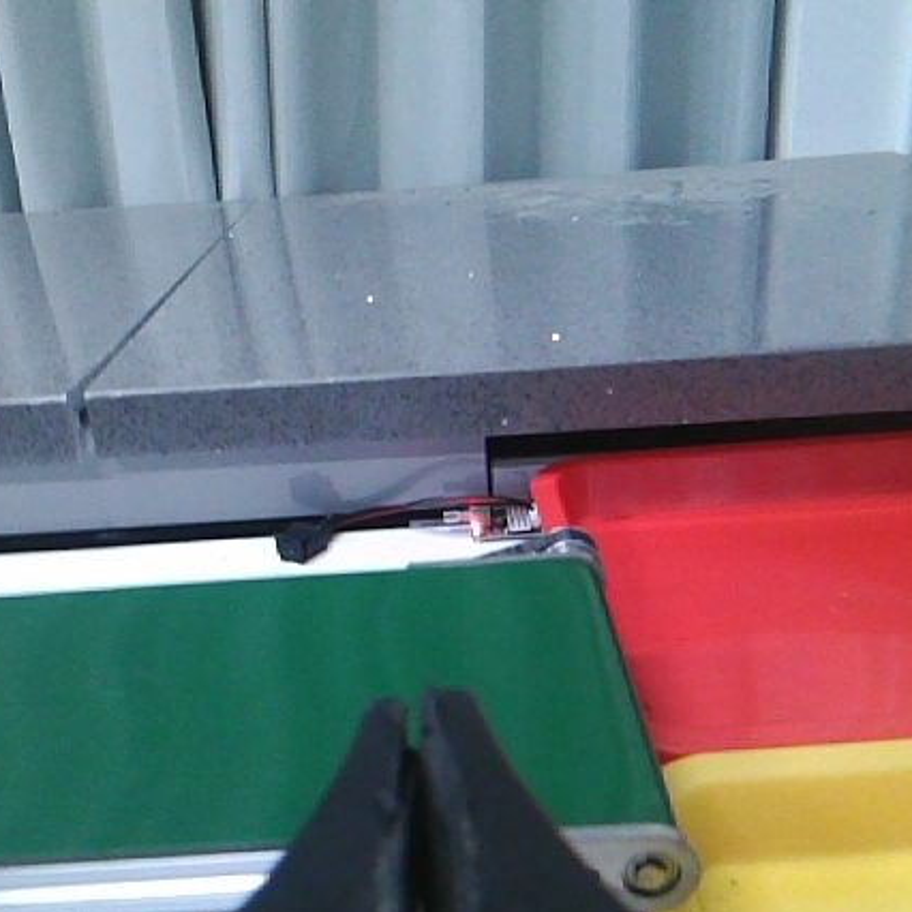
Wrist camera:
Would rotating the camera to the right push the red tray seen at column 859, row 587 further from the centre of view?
no
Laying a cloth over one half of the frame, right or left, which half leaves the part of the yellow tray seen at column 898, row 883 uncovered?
left
